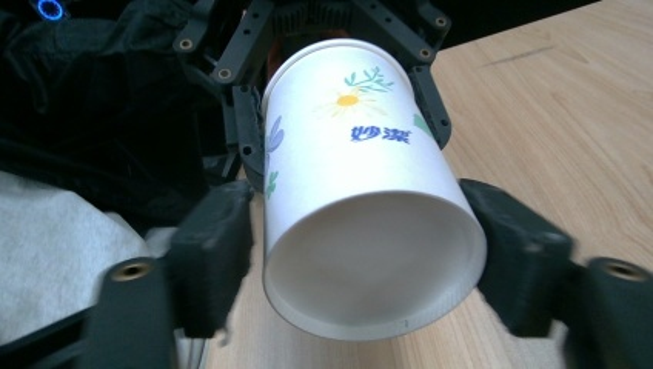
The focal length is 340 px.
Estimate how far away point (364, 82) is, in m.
0.090
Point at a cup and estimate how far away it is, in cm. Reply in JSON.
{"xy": [375, 237], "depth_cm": 7.2}
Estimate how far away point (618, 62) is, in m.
0.340
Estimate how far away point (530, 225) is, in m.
0.070
